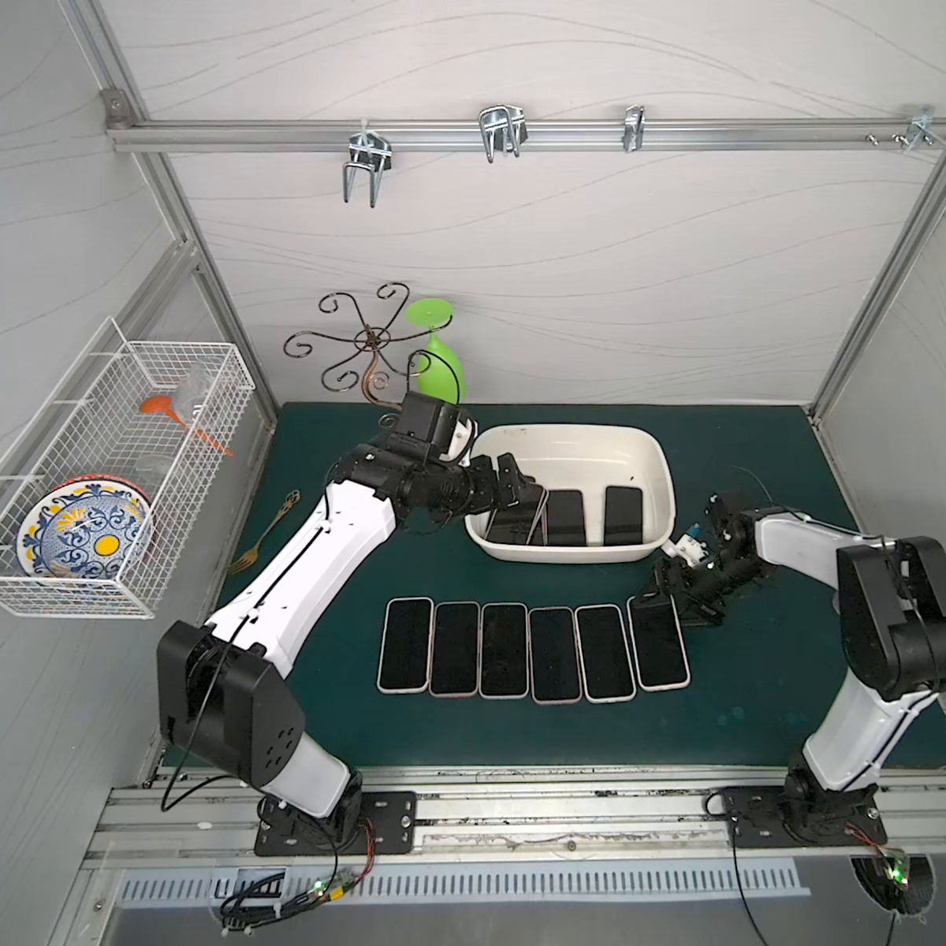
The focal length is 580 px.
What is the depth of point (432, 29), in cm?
74.8
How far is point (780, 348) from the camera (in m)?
1.17
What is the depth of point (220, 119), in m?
0.82
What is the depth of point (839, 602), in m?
0.55
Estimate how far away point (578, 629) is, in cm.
91.2
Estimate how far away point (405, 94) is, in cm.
80.2
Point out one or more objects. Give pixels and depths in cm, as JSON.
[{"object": "mint green case phone", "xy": [503, 652], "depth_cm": 89.0}, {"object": "cream case phone", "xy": [601, 638], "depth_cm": 90.4}, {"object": "rose case phone", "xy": [456, 628], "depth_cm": 92.0}, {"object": "orange plastic funnel", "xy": [158, 404], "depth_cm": 78.5}, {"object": "blue yellow patterned plate", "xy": [83, 527], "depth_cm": 63.2}, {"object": "red black wire bundle", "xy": [251, 904], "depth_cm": 69.1}]
